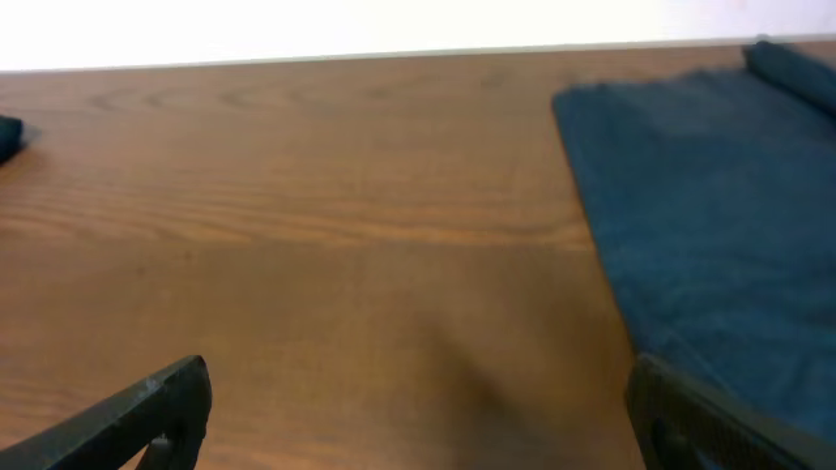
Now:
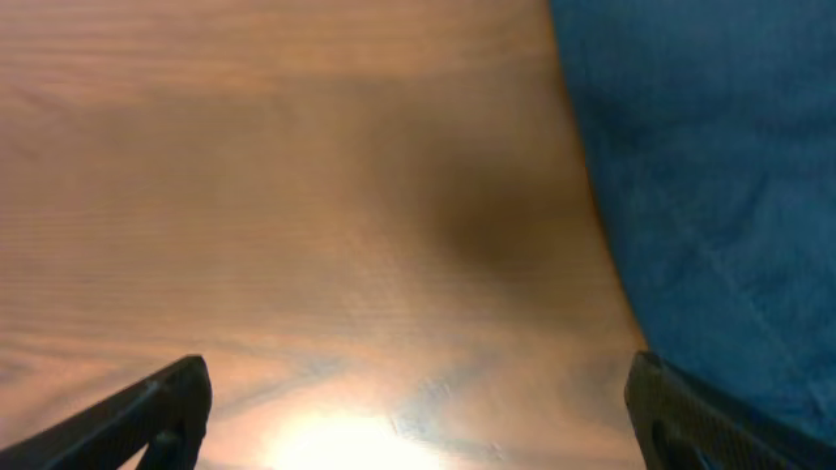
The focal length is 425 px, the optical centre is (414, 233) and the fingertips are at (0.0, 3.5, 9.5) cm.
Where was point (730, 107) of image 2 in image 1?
[754, 296]
